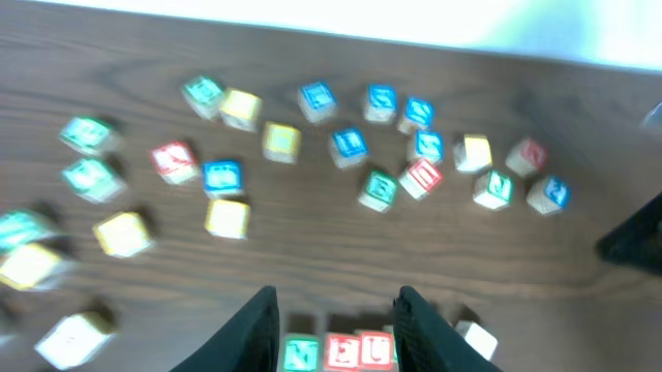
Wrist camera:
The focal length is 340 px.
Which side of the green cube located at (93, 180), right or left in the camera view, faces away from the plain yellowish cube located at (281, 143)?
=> Left.
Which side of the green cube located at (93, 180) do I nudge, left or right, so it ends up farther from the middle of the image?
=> Right.
